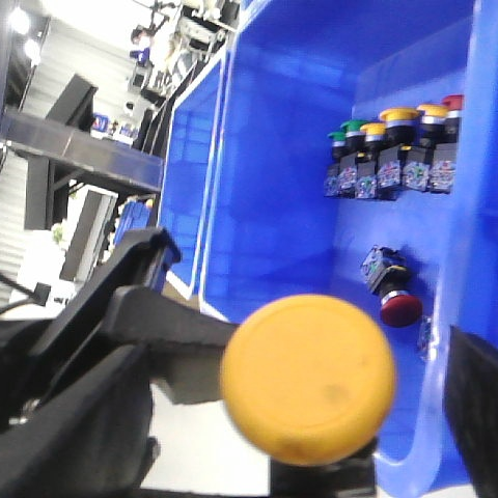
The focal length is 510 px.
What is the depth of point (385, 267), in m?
0.481
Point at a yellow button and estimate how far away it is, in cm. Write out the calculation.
Position in the image: (309, 378)
Edges: (228, 412), (388, 348)
Apparent size = √((388 − 228)² + (412 − 348)²) = 172 px
Physical size ≈ 3.9 cm
Depth = focal length × physical size ÷ apparent size = 510 × 3.9 ÷ 172 = 11.6 cm
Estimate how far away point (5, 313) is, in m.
0.200
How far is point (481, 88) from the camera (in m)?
0.203
